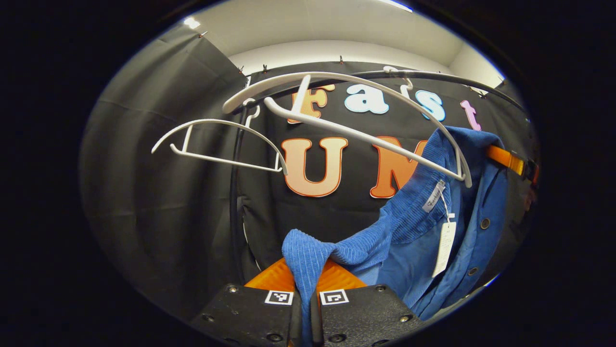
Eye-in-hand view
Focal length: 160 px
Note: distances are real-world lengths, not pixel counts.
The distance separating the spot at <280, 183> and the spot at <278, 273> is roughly 0.726 m.
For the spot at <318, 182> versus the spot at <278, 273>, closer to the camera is the spot at <278, 273>.
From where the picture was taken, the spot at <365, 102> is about 0.677 m away.
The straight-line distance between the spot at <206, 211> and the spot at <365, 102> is 0.992 m.
